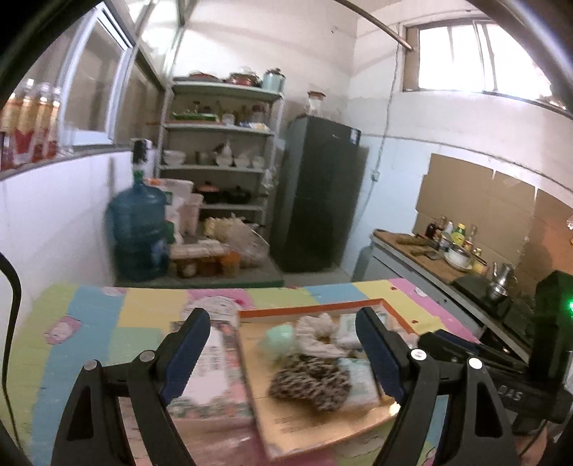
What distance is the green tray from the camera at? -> I don't see any green tray in this image.
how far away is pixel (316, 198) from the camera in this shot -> The camera is separated from pixel (316, 198) by 1.930 meters.
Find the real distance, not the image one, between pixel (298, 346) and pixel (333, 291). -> The distance of pixel (298, 346) from pixel (333, 291) is about 0.226 meters.
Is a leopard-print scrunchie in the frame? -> Yes.
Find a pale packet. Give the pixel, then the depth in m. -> (362, 384), 0.227 meters
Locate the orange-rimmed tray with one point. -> (322, 430)
